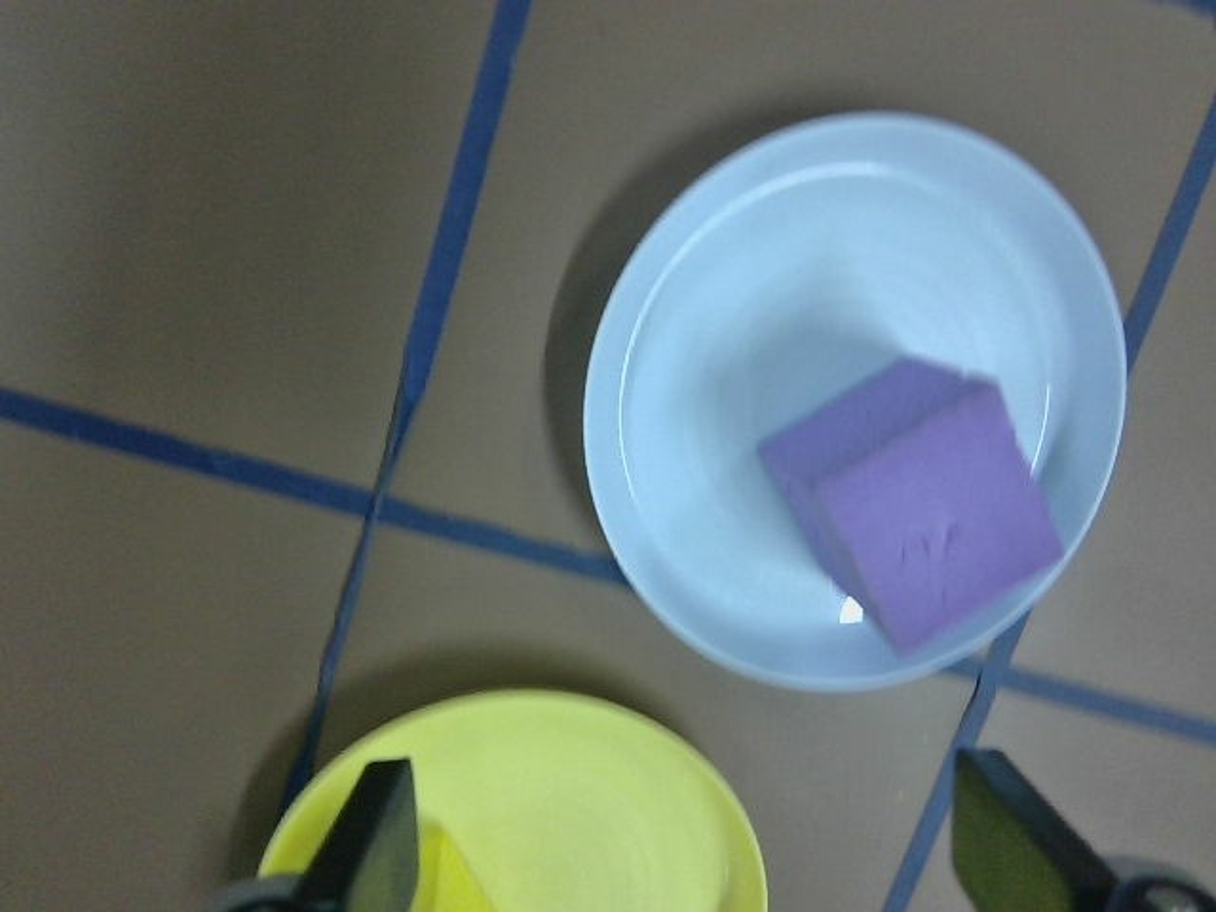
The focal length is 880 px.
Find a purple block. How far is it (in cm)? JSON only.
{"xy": [905, 479], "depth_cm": 26.6}
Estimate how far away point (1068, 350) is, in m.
0.310
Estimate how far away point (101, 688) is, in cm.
30.4
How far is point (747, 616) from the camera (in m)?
0.322
